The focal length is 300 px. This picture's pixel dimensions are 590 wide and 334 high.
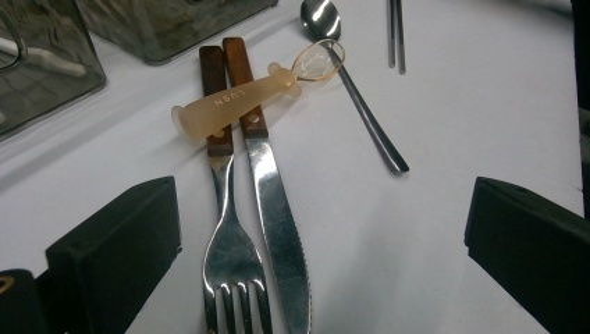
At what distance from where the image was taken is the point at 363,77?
0.226 meters

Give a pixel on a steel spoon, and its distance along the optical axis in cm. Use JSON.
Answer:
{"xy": [348, 84], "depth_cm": 21.5}

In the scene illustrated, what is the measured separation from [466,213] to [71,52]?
0.227 m

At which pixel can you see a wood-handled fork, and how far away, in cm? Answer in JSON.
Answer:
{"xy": [233, 251], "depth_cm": 12.7}

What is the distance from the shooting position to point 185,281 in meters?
0.119

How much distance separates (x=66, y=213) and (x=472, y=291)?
7.13 inches

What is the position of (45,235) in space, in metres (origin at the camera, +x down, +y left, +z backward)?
(0.028, 0.104, -0.124)

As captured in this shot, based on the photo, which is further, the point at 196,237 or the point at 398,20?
the point at 398,20

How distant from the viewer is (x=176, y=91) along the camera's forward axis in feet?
0.628

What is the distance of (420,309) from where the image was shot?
0.405 feet

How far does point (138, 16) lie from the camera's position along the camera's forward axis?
18.0 cm

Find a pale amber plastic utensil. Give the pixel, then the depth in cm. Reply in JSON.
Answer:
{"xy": [237, 100], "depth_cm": 15.7}

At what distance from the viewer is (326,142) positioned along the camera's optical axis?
0.584ft

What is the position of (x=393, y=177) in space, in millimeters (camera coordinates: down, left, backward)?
(6, -54, -167)

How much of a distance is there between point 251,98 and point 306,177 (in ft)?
0.174

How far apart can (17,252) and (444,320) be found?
0.173 m

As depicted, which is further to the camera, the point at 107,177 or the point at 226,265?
the point at 107,177

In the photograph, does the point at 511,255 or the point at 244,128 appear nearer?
the point at 511,255

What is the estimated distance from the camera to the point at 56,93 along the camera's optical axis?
0.537 feet

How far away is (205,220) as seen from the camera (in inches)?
5.39
